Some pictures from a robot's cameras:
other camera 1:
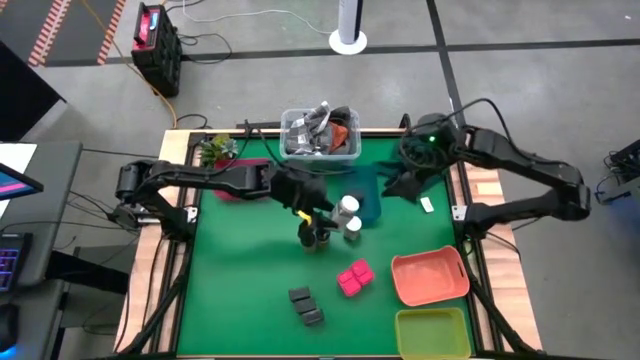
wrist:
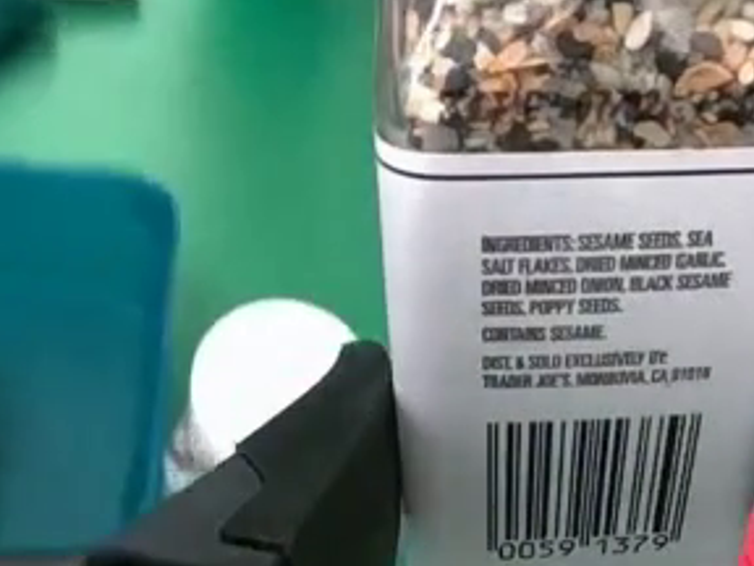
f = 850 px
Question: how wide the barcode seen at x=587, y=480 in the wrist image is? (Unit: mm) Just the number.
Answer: 22

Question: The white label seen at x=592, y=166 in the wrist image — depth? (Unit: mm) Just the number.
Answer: 72

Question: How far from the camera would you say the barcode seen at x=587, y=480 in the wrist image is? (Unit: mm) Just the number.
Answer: 90

